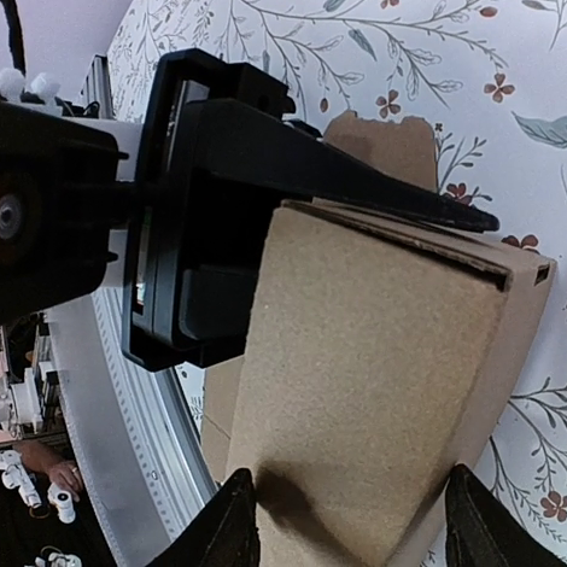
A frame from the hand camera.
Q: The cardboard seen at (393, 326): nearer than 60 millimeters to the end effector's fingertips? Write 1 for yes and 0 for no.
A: 1
